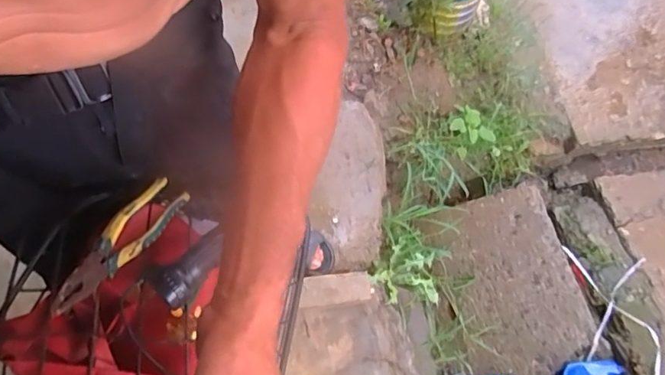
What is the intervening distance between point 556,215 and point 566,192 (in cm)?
13.8

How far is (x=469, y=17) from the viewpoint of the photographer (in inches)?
74.40

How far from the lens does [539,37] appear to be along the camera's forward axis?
1985 mm

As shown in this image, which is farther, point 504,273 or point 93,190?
point 504,273

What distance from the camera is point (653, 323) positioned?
5.102 ft

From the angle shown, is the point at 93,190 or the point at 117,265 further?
the point at 93,190

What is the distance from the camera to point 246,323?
32.8 centimetres

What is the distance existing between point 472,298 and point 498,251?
7.24 inches

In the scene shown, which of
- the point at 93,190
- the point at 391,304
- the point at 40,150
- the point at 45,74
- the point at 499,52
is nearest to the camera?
the point at 45,74

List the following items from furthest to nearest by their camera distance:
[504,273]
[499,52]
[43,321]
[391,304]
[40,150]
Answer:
[499,52] > [504,273] > [391,304] > [43,321] > [40,150]

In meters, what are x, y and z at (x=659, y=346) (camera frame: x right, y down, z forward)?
(0.960, 0.462, 1.519)

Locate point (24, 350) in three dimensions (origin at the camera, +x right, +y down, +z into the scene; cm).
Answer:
(-33.4, 17.5, 51.2)

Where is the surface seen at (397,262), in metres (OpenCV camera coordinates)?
(0.193, 0.226, 1.508)

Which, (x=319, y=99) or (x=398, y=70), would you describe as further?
(x=398, y=70)

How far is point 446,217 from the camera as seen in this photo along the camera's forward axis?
175.3 centimetres

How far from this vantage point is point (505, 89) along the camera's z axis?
1867mm

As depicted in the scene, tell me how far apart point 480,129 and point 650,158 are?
85.2 cm

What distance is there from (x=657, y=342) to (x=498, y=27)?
1.226 m

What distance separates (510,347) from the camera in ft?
5.160

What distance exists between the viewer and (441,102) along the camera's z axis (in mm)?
1790

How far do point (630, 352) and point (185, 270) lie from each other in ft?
4.906

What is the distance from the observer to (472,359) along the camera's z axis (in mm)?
1577

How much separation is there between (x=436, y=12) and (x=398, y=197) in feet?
2.209
